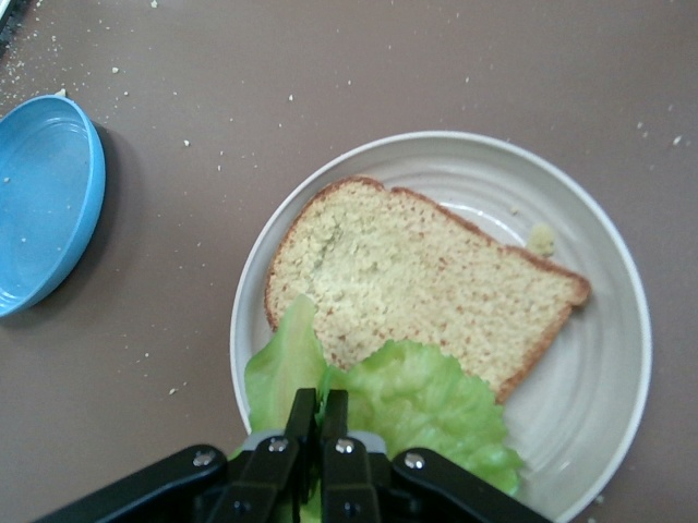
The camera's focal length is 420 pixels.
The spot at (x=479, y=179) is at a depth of 8.4 inches.
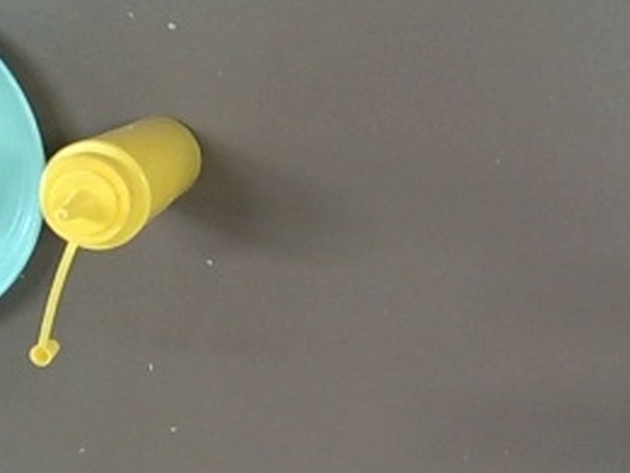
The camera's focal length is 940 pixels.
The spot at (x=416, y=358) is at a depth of 22.1 inches.
